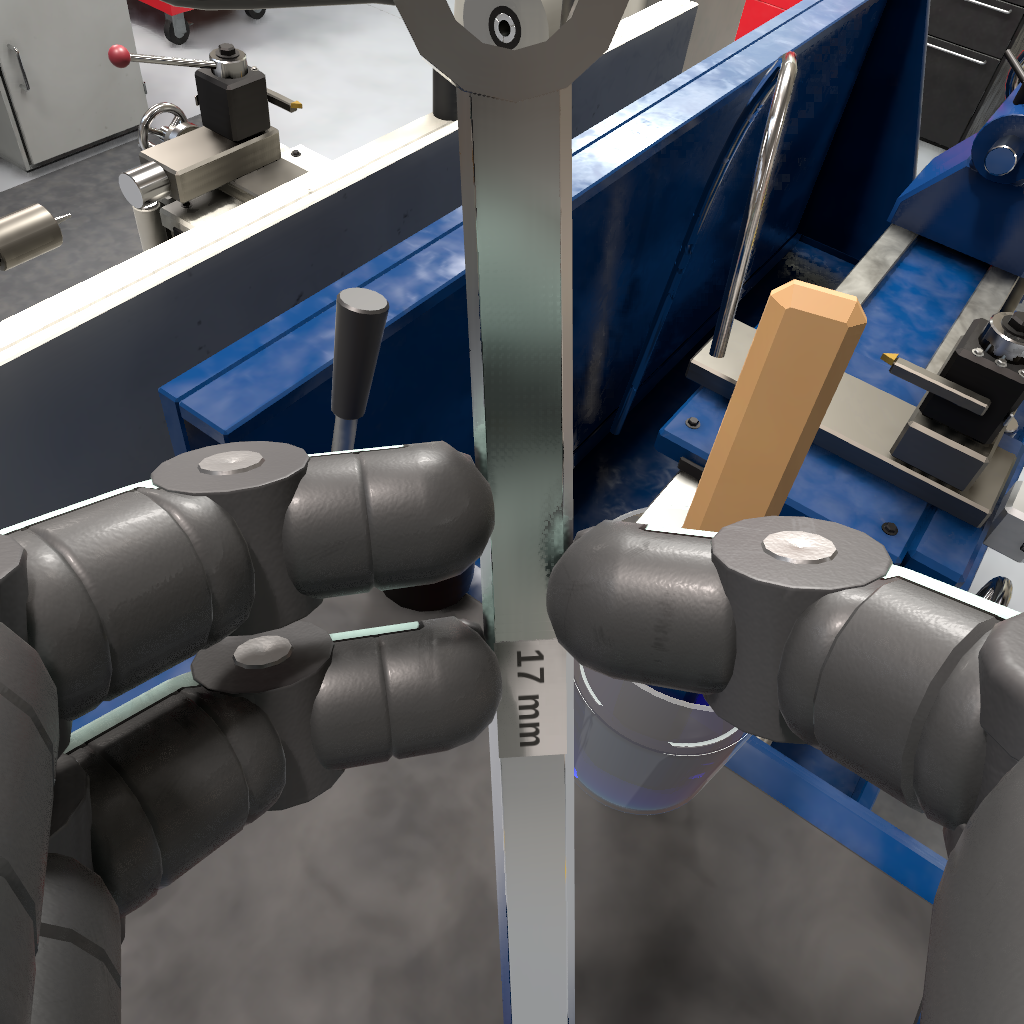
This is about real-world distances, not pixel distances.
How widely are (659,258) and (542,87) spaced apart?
45.29 inches

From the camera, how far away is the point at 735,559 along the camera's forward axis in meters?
0.119

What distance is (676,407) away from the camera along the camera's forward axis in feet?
4.884

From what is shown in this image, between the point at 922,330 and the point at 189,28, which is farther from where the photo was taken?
the point at 189,28

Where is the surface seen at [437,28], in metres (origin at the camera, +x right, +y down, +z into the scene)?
(-0.009, -0.061, 0.110)

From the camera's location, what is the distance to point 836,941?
339mm

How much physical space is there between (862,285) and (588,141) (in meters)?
0.574

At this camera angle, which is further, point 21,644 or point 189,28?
point 189,28

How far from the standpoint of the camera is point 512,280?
124mm

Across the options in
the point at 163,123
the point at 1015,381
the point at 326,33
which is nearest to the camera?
the point at 1015,381

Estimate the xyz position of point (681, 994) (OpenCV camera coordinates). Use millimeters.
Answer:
(62, 177, 320)

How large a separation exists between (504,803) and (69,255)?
9.771 feet

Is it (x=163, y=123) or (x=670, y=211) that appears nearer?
(x=670, y=211)

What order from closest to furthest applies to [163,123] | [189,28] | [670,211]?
[670,211], [163,123], [189,28]

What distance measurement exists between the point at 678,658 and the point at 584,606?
0.015 m

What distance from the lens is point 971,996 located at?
6.2 centimetres

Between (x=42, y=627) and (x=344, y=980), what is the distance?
0.269 metres

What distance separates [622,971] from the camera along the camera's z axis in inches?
12.73

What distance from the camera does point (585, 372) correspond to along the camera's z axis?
3.920ft

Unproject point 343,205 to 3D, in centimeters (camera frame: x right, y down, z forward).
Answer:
(-19.0, -34.6, 98.3)

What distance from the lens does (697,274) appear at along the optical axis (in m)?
1.398

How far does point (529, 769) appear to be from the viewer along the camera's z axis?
15.8 cm

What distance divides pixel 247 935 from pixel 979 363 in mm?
787
